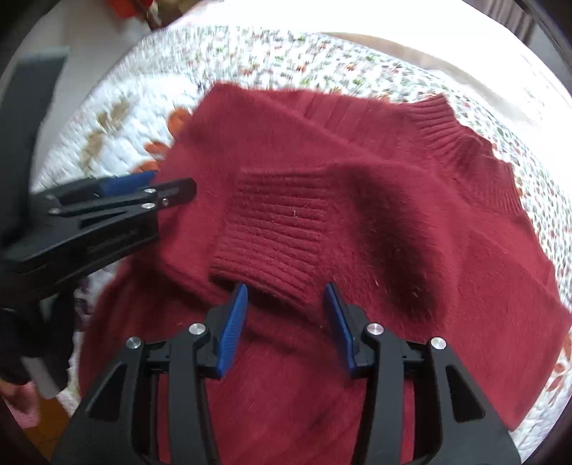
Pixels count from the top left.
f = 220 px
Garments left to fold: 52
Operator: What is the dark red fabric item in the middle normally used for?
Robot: Wearing as clothing
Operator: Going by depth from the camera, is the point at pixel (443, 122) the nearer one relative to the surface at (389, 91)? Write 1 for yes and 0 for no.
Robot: 1
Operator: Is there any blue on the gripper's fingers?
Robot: Yes, there is.
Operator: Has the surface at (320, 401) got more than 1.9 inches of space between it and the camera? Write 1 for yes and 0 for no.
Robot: 1
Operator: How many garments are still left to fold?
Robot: There are 52 garments left to fold.
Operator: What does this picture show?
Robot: A black gripper with blue-padded fingers is over a crumpled dark red garment lying on a floral-patterned cover.
